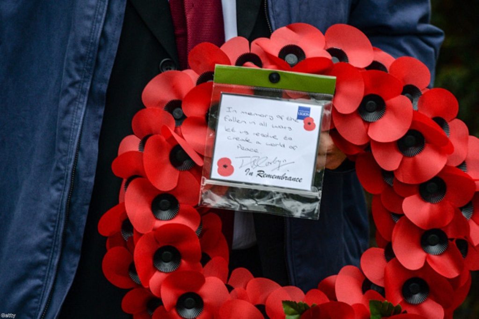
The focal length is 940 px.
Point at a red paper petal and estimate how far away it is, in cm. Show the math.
Position in the image: (159, 163)
Edges: (152, 136), (166, 190)
Apparent size = √((166 − 152)² + (190 − 136)²) = 56 px
Actual size ≈ 6.2 cm
Depth = focal length × actual size ÷ apparent size = 940 × 6.2 ÷ 56 = 104.1 cm
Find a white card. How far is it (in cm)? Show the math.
Position in the image: (266, 142)
Edges: (215, 137), (317, 145)
Apparent size = √((317 − 215)² + (145 − 137)²) = 102 px
Actual size ≈ 11.1 cm
Depth = focal length × actual size ÷ apparent size = 940 × 11.1 ÷ 102 = 102.3 cm
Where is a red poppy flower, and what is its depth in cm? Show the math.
Position in the image: (415, 151)
Edges: (379, 165), (447, 138)
Apparent size = √((447 − 379)² + (165 − 138)²) = 73 px
Actual size ≈ 8.2 cm
Depth = focal length × actual size ÷ apparent size = 940 × 8.2 ÷ 73 = 105.6 cm
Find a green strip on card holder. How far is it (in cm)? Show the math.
Position in the image: (282, 82)
Edges: (215, 73), (335, 85)
Apparent size = √((335 − 215)² + (85 − 73)²) = 121 px
Actual size ≈ 13.1 cm
Depth = focal length × actual size ÷ apparent size = 940 × 13.1 ÷ 121 = 101.8 cm
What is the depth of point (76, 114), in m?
1.110
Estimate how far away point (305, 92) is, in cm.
102.6
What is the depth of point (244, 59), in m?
1.063
